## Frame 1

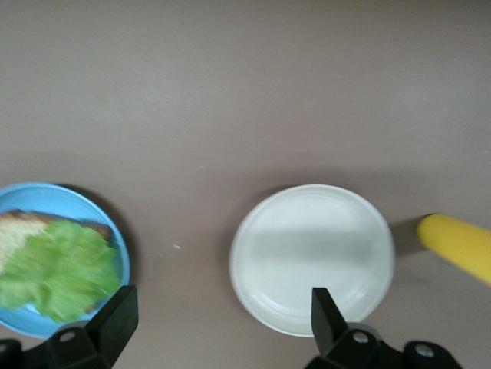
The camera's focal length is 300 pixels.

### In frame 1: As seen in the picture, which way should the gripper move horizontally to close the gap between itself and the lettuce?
left

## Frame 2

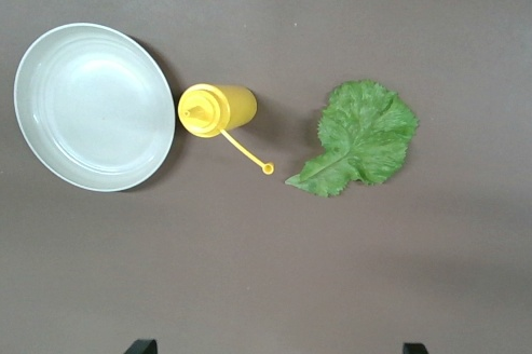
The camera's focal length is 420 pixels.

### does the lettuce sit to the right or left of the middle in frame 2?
right

